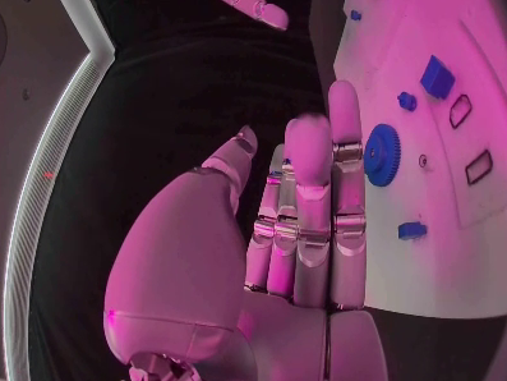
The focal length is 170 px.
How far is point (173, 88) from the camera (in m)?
0.910
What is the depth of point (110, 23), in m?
1.159
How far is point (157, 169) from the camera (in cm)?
73.7
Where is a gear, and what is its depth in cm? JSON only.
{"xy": [381, 155], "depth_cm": 15.3}
